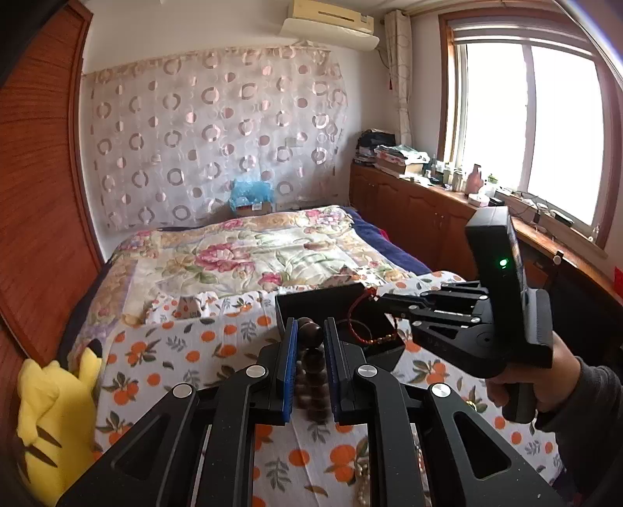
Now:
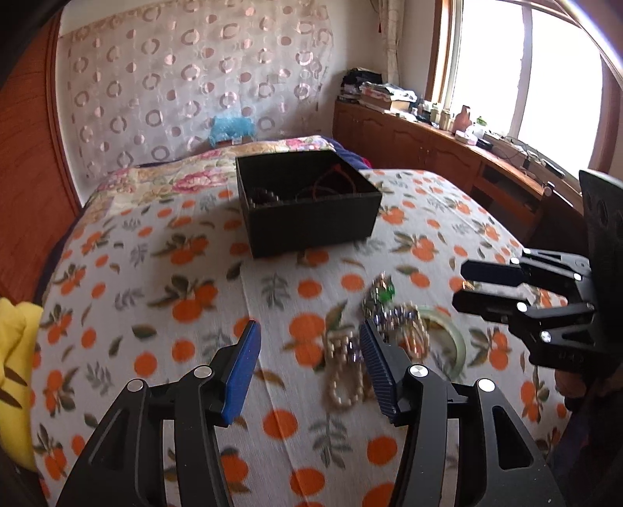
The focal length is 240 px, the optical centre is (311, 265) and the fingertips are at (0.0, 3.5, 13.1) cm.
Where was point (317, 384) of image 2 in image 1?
[349, 492]
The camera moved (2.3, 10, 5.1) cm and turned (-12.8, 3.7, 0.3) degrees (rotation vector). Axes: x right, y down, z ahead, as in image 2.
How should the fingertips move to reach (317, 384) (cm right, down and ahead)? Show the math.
Match in image 1: (349, 492)
Lens distortion: too large to triangulate
Depth by eye ≈ 14.4 cm
Right of the camera ≈ 0.4 cm
Down from the camera ≈ 7.8 cm
From the fingertips = (right, down, depth) - fingertips = (0.4, 7.8, 14.4) - (0.0, 3.5, 13.1) = (0.4, 4.3, 1.3) cm
Between the fingers? no
